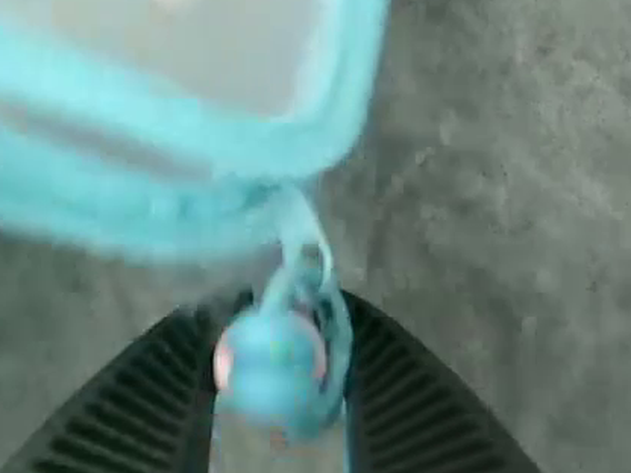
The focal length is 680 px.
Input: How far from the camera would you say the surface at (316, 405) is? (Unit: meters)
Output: 0.107 metres.
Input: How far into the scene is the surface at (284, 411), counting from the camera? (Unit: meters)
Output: Close to 0.104 metres.
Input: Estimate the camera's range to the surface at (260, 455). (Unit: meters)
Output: Somewhere near 0.192 metres.
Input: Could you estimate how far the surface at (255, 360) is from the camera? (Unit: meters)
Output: I'd estimate 0.105 metres.
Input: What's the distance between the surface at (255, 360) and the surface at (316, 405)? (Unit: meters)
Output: I'd say 0.012 metres.
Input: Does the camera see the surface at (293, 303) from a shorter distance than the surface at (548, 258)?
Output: yes
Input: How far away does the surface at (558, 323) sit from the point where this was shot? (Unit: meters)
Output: 0.200 metres from the camera.
